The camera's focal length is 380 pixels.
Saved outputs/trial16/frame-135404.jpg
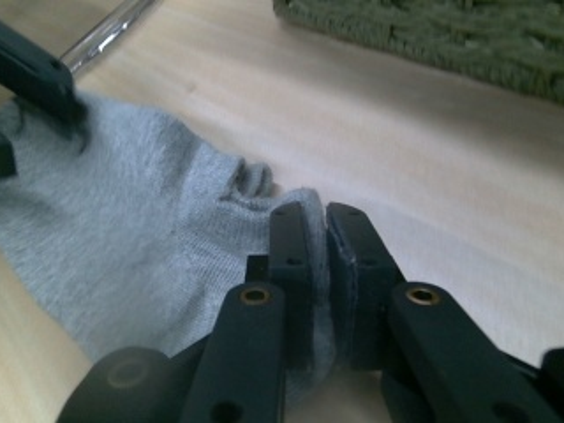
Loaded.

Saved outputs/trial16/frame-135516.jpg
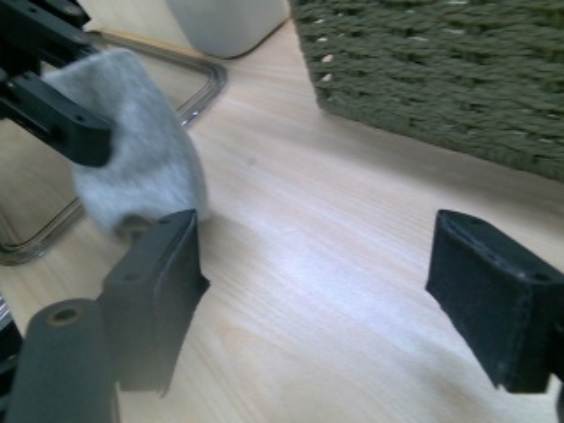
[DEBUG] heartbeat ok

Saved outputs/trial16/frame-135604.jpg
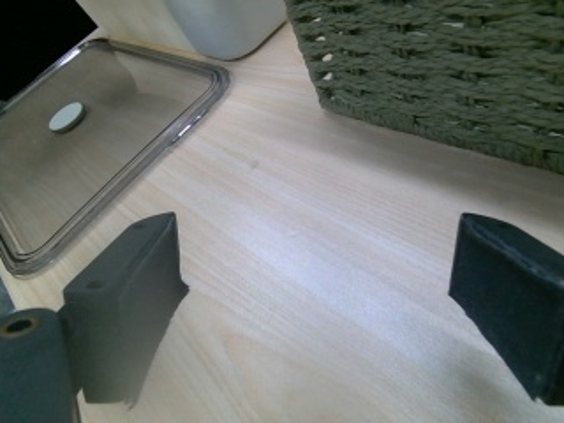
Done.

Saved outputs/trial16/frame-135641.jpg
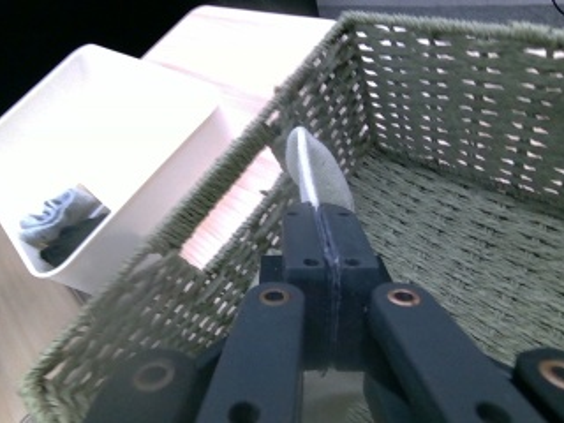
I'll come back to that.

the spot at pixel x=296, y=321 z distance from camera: 6.6 centimetres
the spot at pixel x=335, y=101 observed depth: 24.9 centimetres
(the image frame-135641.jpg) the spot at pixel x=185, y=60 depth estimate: 51.5 centimetres
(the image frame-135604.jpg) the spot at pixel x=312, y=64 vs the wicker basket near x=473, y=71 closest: the wicker basket near x=473, y=71
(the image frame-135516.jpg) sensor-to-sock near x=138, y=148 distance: 15.8 centimetres
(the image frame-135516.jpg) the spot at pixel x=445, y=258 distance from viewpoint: 9.6 centimetres
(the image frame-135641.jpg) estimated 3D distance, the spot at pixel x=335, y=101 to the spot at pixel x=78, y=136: 35.0 centimetres
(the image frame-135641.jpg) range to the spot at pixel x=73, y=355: 17.9 centimetres
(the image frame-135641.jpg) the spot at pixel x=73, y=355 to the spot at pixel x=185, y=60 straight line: 43.4 centimetres
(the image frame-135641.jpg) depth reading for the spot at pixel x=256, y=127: 20.7 centimetres
